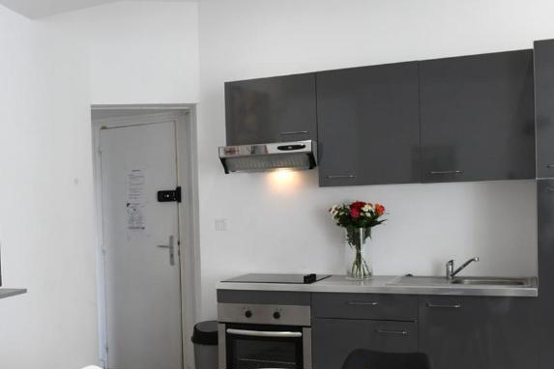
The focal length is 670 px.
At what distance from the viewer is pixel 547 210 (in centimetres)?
370

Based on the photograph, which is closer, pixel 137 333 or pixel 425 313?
pixel 425 313

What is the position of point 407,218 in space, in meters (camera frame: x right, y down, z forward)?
(0.83, 0.23, 4.43)

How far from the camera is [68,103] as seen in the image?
14.0ft

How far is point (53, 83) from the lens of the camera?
4.12m

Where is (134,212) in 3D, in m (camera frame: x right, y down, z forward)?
(-1.18, 0.23, 5.48)

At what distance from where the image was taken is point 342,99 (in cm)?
431

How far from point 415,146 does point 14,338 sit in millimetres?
2576

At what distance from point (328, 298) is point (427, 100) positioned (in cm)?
131

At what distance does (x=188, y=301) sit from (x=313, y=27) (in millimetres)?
2278

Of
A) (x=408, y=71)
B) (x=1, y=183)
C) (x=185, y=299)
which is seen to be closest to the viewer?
(x=1, y=183)

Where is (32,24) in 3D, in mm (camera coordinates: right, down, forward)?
(-1441, -944, 3901)

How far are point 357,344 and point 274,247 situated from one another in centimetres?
105

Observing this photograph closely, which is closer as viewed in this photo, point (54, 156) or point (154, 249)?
point (54, 156)

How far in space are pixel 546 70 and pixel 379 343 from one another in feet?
5.65

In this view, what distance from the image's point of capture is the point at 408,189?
442cm

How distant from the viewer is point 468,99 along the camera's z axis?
13.2ft

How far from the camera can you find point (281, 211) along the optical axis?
4736 millimetres

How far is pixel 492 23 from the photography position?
4311mm

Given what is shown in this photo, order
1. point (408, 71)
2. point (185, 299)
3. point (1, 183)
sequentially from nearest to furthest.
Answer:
point (1, 183), point (408, 71), point (185, 299)

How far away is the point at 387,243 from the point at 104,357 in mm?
2697

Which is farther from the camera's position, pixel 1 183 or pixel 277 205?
pixel 277 205

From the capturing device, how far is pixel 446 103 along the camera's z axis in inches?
161
